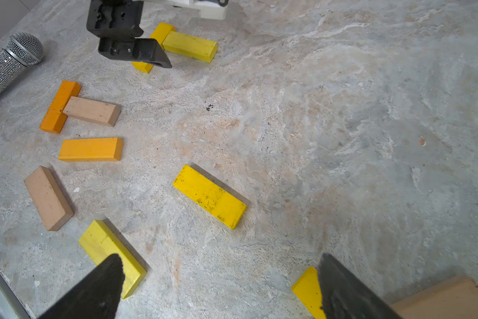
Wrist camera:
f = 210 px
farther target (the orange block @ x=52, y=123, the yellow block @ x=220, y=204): the orange block
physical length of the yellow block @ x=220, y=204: 91 millimetres
